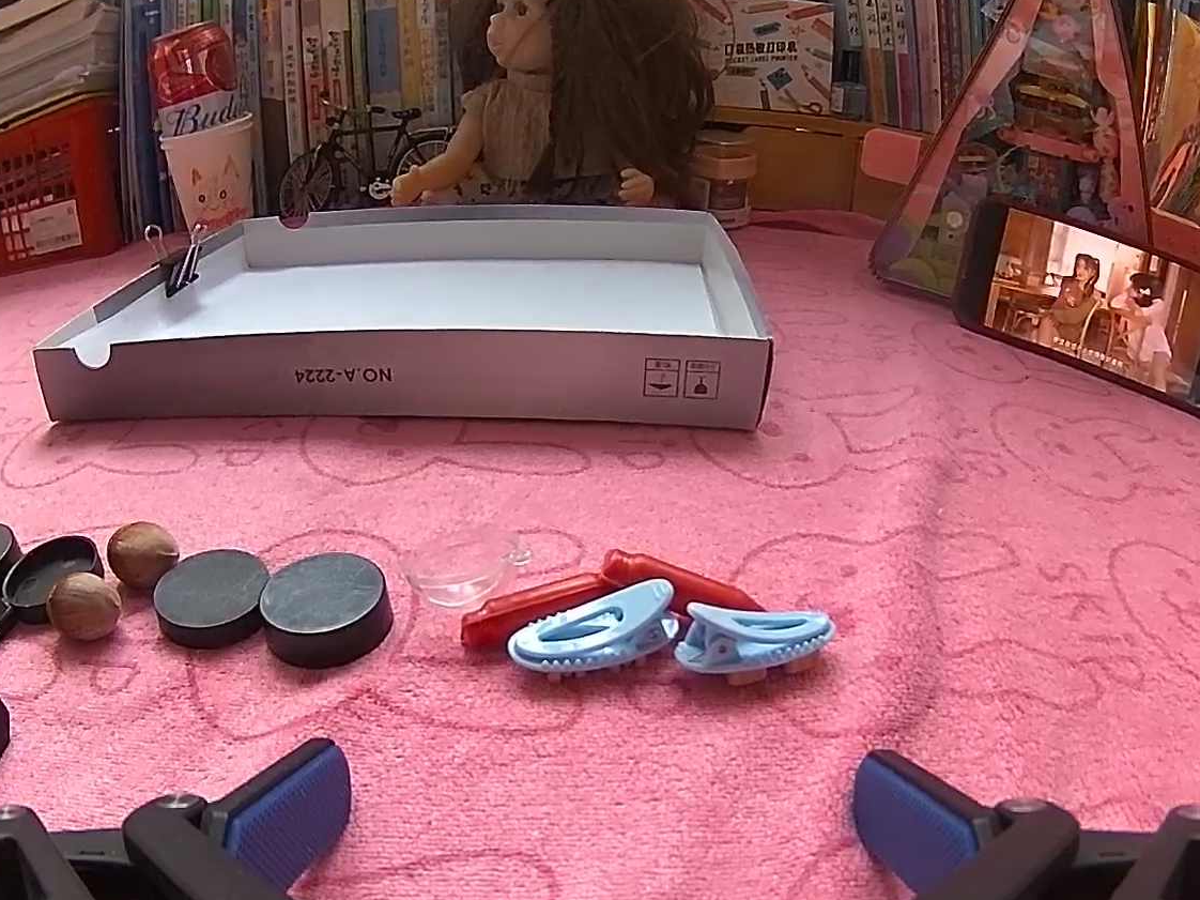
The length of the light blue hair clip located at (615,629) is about 36 millimeters.
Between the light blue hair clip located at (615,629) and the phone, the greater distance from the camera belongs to the phone.
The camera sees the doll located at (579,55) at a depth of 437 millimeters.
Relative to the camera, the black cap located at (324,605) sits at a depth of 189 millimeters.
